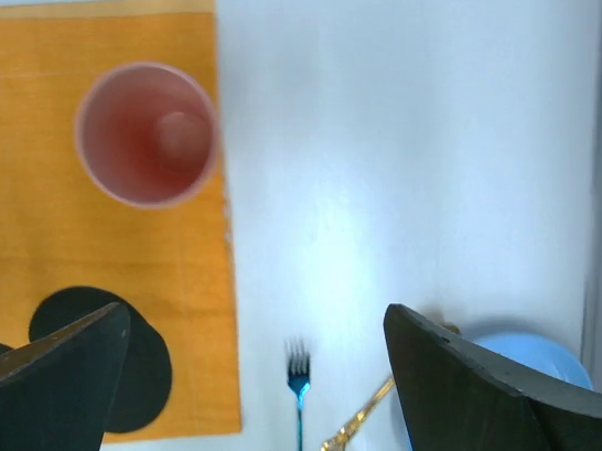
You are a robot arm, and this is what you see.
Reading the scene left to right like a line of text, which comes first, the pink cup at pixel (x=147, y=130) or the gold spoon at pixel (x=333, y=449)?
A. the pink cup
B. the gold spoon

A

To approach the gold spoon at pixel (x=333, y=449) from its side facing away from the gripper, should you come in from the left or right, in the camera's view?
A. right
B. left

A

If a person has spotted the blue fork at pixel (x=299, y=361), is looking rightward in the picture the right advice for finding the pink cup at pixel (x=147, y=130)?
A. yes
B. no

B

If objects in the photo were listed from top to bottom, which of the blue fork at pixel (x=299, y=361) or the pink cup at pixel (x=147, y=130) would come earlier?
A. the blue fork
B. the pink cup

B

